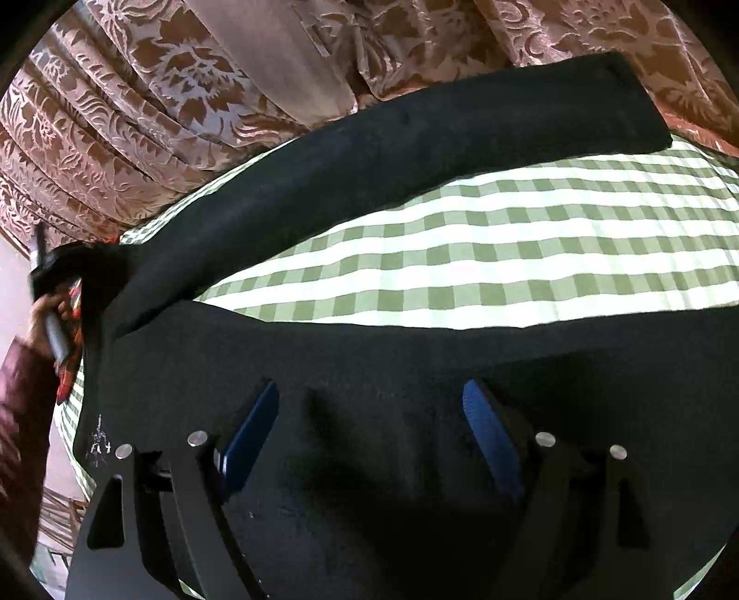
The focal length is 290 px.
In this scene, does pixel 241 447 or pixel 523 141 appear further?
pixel 523 141

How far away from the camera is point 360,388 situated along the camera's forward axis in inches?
5.21

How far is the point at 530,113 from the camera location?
171mm

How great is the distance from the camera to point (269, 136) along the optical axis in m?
0.35

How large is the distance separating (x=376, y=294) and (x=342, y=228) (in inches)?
2.71

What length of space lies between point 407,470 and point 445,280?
0.10 meters

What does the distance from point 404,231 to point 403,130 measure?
0.340ft

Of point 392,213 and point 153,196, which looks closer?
point 392,213

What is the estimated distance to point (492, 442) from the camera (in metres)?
0.08

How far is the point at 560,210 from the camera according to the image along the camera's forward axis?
14.8 centimetres

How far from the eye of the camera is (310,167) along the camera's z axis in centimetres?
21.5

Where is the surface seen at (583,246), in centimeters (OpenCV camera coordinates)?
(13.0, -3.7, 13.2)

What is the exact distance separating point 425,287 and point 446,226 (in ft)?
0.16

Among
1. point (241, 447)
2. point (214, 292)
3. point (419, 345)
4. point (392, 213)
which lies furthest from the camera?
point (214, 292)

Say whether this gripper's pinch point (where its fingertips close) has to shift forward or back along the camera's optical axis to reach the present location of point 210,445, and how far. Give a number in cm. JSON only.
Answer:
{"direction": "back", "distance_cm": 6.0}

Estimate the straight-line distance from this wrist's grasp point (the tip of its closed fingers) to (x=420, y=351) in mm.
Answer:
29

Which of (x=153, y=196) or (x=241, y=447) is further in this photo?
(x=153, y=196)

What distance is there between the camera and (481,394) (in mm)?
96

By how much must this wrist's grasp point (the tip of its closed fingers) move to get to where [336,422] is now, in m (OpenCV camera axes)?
(-0.016, 0.017, -0.004)

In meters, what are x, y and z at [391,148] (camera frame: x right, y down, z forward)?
(0.019, -0.130, 0.204)

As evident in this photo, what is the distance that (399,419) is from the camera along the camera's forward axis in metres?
0.12

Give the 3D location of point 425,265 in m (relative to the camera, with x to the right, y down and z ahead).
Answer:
(0.034, -0.025, 0.164)

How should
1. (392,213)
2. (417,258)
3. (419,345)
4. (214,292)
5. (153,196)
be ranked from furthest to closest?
1. (153,196)
2. (214,292)
3. (392,213)
4. (417,258)
5. (419,345)

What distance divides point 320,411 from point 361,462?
3.3 cm

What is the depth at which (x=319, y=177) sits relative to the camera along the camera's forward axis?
0.21 m

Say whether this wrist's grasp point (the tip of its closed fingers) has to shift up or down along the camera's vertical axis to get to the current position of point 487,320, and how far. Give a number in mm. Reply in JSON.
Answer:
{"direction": "up", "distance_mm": 30}

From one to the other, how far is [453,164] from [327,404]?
190 millimetres
